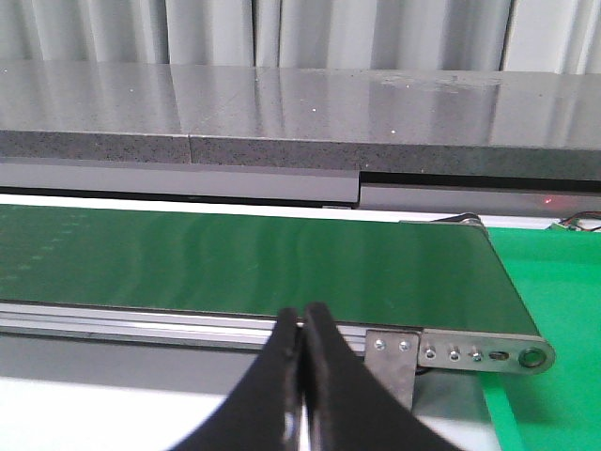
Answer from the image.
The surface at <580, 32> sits 1086 mm from the camera.
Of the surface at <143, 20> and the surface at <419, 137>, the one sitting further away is the surface at <143, 20>.
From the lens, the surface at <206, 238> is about 405 mm away.
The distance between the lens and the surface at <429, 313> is 312 mm.
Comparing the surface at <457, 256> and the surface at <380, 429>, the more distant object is the surface at <457, 256>.
